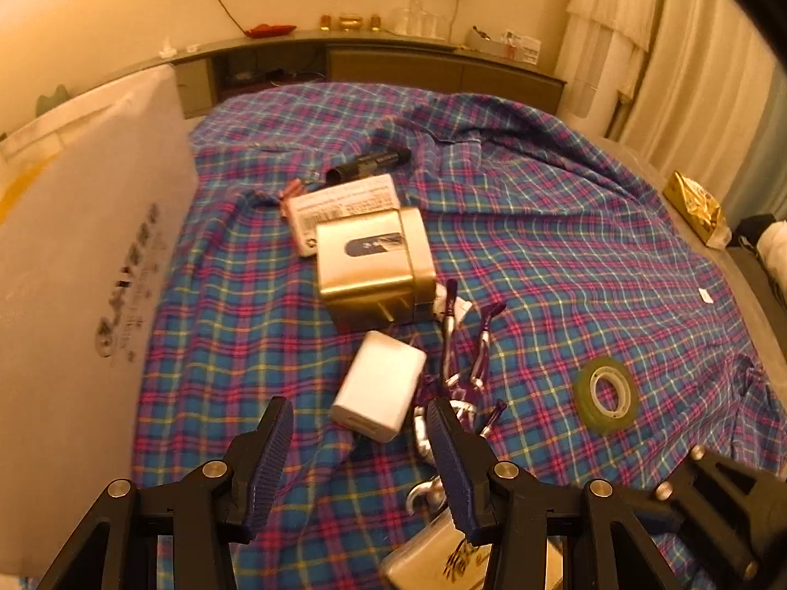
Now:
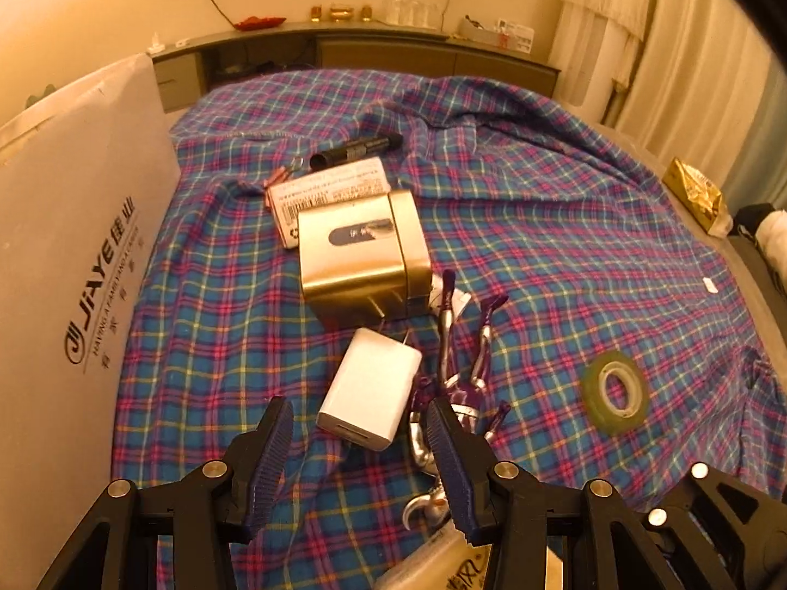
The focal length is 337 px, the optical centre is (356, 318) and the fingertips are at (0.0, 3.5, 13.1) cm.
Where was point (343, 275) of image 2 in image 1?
[356, 283]
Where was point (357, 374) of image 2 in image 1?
[367, 372]
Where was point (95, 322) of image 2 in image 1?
[123, 320]
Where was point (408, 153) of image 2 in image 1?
[416, 168]
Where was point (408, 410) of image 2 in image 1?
[413, 405]
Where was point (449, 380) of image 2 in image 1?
[450, 379]
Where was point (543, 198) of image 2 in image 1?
[543, 212]
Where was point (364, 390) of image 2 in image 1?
[373, 386]
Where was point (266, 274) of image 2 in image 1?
[283, 280]
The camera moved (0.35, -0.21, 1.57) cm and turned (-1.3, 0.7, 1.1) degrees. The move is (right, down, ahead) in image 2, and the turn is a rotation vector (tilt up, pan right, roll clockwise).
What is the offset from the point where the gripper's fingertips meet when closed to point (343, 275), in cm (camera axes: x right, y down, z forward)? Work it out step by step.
Match in image 1: (356, 283)
Lens distortion: small
Without the rotation = (356, 283) rotated by (1.3, -0.7, -1.1) degrees = (351, 275)
Parallax in x = 351 - 343 = 8 px, too small to triangulate
Depth by eye ≈ 12.9 cm
Right of the camera = (x - centre x) × depth / focal length = (343 - 356) × 12.9 / 337 = -0.5 cm
Down from the camera = (y - centre y) × depth / focal length = (275 - 318) × 12.9 / 337 = -1.6 cm
Offset = (right, down, depth) - fingertips = (-0.5, -1.6, 12.9) - (0.0, 3.5, 13.1) = (-0.5, -5.1, -0.2) cm
If I closed now, would that point be between the fingertips? no
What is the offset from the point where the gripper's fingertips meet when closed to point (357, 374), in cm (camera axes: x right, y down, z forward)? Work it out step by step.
Match in image 1: (367, 372)
Lens distortion: too large to triangulate
Depth by eye ≈ 13.0 cm
Right of the camera = (x - centre x) × depth / focal length = (357 - 356) × 13.0 / 337 = 0.0 cm
Down from the camera = (y - centre y) × depth / focal length = (374 - 318) × 13.0 / 337 = 2.2 cm
Offset = (right, down, depth) - fingertips = (0.0, 2.2, 13.0) - (0.0, 3.5, 13.1) = (0.0, -1.3, -0.1) cm
If I closed now, would that point be between the fingertips? maybe
